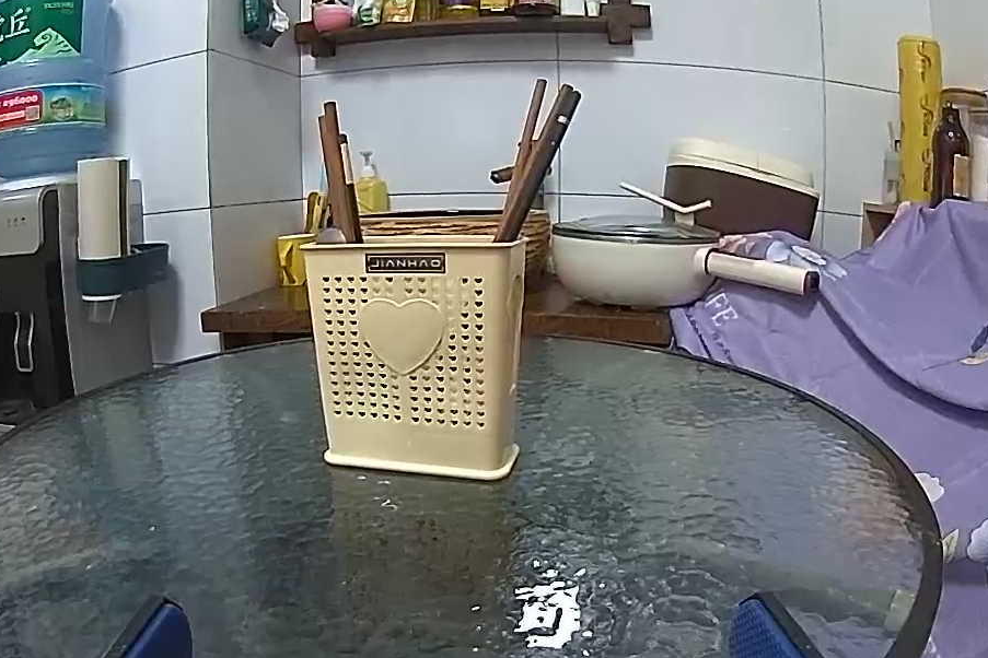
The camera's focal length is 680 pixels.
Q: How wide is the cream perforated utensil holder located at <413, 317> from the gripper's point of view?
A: 13.5 cm.
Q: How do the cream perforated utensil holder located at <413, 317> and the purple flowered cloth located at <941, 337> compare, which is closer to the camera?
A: The cream perforated utensil holder.
